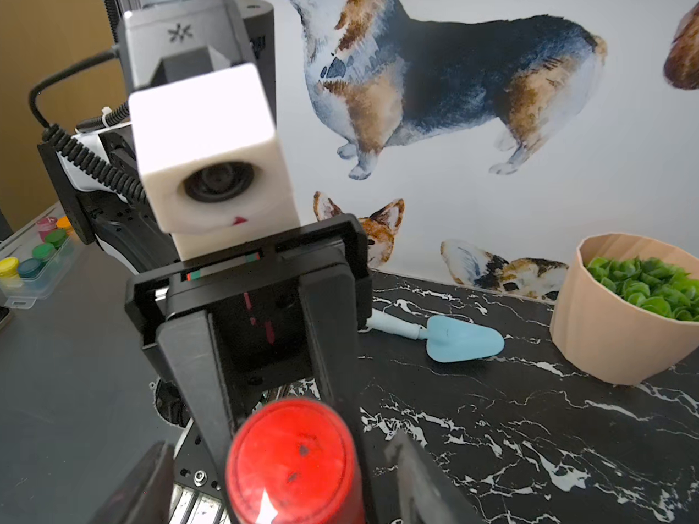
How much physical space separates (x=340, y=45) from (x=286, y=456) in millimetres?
490

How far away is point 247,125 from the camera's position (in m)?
0.07

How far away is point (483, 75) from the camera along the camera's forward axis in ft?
1.54

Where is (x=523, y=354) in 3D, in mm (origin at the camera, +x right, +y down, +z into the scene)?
(211, 108, 514)

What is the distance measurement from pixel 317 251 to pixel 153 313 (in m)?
0.07

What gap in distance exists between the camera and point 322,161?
57.1cm

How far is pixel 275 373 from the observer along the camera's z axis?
165 millimetres

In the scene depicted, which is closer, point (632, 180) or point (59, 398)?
point (59, 398)

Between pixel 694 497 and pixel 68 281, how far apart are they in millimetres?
789

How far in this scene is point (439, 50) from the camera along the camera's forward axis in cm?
46.0

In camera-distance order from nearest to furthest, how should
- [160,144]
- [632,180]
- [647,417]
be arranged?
[160,144] < [647,417] < [632,180]

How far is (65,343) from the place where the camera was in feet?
1.47

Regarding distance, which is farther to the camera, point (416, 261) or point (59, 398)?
point (416, 261)

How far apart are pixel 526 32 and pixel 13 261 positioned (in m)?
0.73

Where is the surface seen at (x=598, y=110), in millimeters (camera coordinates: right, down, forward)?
(276, -162, 472)

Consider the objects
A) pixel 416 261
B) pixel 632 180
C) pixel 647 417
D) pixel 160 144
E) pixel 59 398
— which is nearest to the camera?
pixel 160 144

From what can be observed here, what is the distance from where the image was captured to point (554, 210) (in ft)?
1.82

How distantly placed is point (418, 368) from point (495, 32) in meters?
0.37

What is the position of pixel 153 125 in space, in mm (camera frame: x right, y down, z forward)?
(-40, -26, 68)

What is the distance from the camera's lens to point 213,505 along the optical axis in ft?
1.15

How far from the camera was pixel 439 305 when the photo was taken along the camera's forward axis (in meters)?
0.56

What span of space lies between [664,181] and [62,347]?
78.0 centimetres

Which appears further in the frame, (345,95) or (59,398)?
(345,95)
